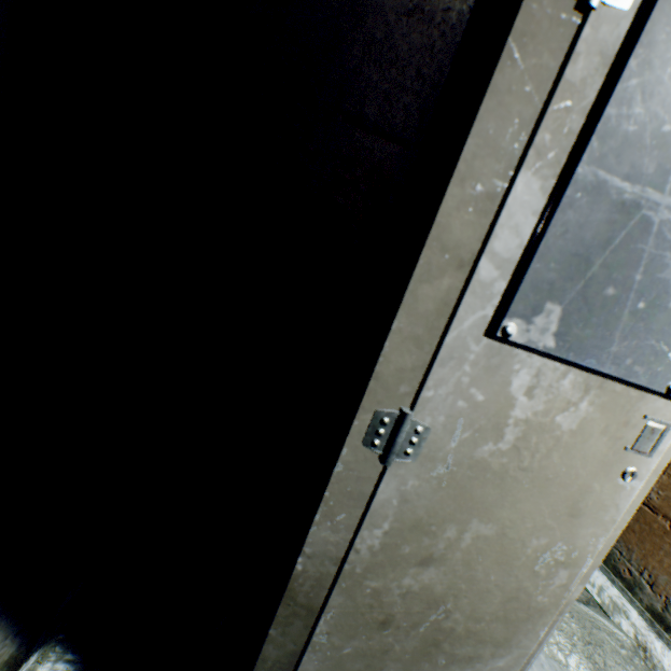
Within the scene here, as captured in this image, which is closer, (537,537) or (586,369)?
(586,369)

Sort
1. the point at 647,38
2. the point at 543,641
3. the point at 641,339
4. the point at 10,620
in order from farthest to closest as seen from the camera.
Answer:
the point at 10,620, the point at 543,641, the point at 641,339, the point at 647,38

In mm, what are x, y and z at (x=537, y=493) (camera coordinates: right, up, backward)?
(356, -277, -604)

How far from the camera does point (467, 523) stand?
61cm

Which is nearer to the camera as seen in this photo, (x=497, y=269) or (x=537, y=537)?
(x=497, y=269)

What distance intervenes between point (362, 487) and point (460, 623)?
1.25ft

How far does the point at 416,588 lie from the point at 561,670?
1548mm

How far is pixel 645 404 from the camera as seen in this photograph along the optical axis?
0.57 metres

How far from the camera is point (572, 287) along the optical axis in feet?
1.58

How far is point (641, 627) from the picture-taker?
5.71ft

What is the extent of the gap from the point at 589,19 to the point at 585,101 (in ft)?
0.28

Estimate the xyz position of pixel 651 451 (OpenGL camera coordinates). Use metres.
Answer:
(0.55, -0.20, -0.59)

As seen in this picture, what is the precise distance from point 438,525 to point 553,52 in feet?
2.34

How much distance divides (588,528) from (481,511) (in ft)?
0.72

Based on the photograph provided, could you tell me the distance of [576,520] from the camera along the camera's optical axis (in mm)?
630

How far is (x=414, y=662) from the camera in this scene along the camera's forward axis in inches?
27.6

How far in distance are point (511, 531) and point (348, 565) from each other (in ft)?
0.98

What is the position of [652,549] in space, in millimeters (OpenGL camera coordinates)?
(1679, -1134, -1822)

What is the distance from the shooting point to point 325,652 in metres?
0.67

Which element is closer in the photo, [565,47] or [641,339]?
[565,47]

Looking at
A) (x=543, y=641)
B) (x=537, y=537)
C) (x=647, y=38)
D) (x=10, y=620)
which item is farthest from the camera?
(x=10, y=620)

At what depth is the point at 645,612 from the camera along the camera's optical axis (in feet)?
5.79

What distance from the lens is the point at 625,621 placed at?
1.79m
